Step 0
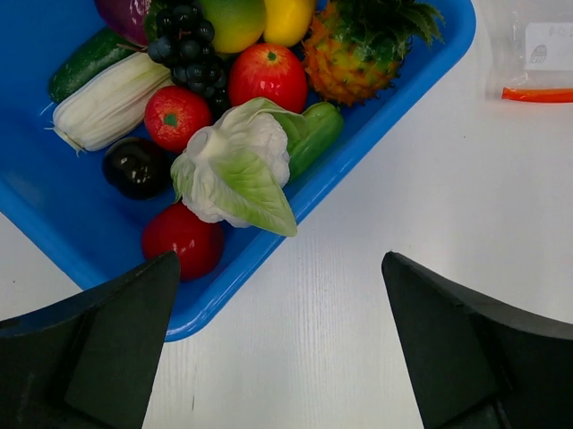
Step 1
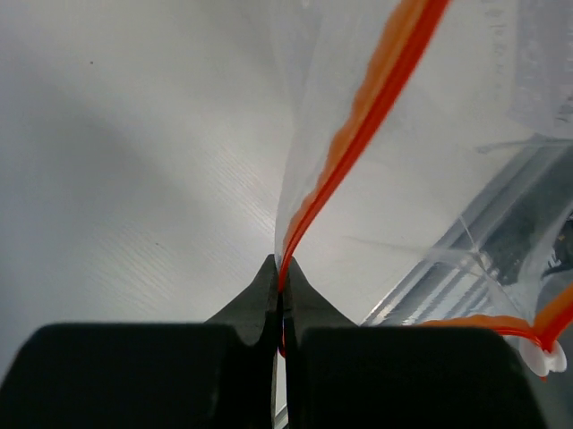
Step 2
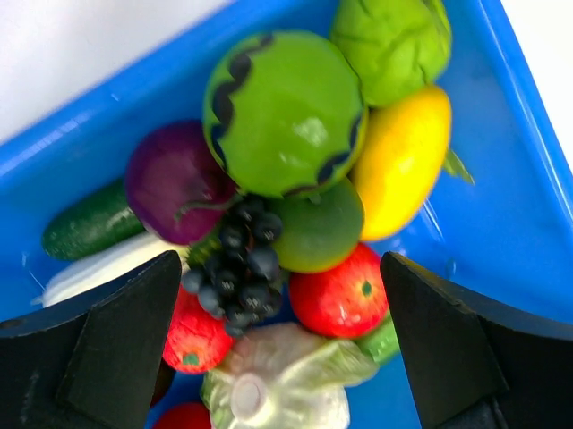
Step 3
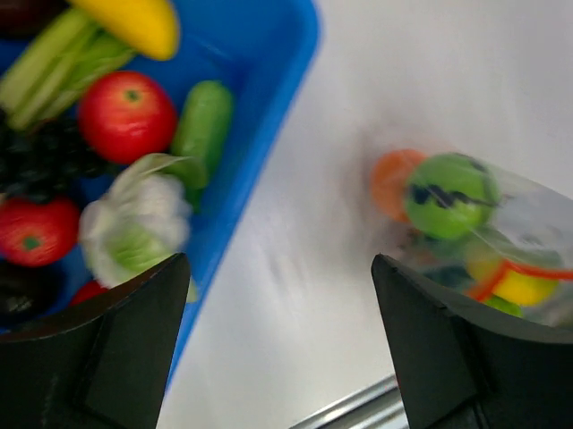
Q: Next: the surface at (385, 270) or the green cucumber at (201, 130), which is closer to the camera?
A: surface at (385, 270)
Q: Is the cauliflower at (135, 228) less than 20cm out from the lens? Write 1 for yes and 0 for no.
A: 0
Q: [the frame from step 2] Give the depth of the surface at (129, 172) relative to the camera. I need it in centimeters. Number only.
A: 20.1
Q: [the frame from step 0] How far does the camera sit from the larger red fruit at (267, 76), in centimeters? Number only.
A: 32.3
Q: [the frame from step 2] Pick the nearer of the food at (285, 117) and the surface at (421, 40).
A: food at (285, 117)
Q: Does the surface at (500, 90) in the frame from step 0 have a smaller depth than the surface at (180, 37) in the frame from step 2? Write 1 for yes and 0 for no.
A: 0
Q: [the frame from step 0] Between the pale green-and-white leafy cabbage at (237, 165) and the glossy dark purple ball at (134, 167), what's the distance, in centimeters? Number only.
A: 12.5
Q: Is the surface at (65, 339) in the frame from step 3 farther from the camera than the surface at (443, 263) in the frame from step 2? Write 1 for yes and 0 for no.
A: 0
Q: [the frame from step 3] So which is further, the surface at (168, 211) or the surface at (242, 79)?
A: surface at (242, 79)
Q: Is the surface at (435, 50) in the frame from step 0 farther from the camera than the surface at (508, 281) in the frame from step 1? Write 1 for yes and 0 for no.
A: 0
